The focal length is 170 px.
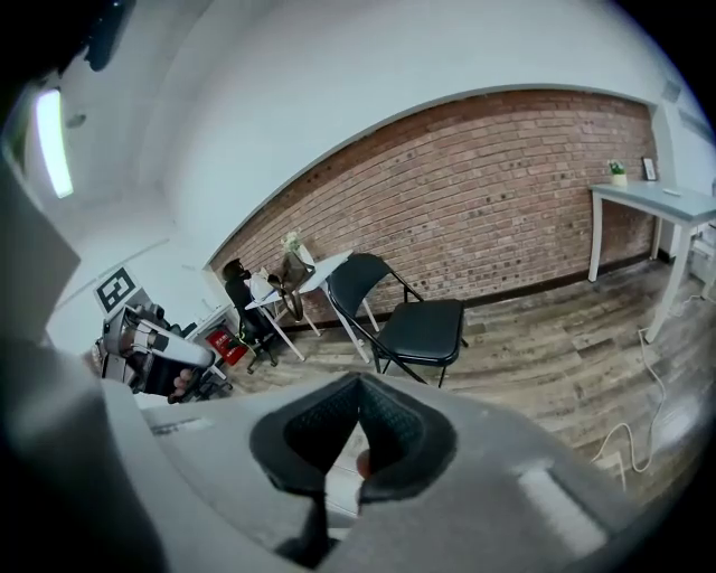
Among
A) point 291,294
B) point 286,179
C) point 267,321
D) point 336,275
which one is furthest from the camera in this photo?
point 267,321

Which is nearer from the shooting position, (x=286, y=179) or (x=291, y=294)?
(x=291, y=294)

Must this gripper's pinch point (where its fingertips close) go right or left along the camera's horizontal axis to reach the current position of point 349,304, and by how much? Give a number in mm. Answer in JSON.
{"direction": "left", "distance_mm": 39}

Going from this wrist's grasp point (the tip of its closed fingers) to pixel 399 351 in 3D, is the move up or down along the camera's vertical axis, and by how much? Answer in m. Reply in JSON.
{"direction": "down", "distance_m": 0.224}

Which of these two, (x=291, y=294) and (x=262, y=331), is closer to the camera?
(x=291, y=294)

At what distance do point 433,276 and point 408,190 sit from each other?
2.097 feet

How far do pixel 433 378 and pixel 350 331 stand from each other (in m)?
0.590

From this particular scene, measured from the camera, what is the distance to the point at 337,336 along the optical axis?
5.492 feet

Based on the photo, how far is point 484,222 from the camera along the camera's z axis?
91.9 centimetres

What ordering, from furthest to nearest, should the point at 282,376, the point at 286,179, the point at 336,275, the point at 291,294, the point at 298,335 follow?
1. the point at 298,335
2. the point at 282,376
3. the point at 286,179
4. the point at 291,294
5. the point at 336,275

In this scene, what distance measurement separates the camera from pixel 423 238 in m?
1.110

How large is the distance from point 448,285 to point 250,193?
5.804 feet

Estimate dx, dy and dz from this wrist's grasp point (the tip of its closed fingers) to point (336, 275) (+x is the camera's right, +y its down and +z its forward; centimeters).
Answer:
(-10.1, -10.3, 63.4)

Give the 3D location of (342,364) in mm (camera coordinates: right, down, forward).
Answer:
(-144, 624, 1305)

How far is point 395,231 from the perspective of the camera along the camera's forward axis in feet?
3.756

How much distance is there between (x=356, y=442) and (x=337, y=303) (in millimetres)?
760

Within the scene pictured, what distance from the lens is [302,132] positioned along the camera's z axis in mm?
832

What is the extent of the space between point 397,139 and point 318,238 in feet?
3.043

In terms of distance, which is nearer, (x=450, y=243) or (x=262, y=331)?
(x=450, y=243)

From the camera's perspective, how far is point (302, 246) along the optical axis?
1.324 metres

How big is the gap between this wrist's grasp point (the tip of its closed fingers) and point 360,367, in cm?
122.3

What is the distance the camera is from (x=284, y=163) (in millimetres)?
973

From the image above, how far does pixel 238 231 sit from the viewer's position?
1590 mm

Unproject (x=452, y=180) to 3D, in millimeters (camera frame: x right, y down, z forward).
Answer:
(561, -652, 868)

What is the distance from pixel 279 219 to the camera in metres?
1.375

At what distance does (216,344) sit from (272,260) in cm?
146.5

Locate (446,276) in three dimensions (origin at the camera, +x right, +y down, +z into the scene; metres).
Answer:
(0.643, -0.076, 1.191)
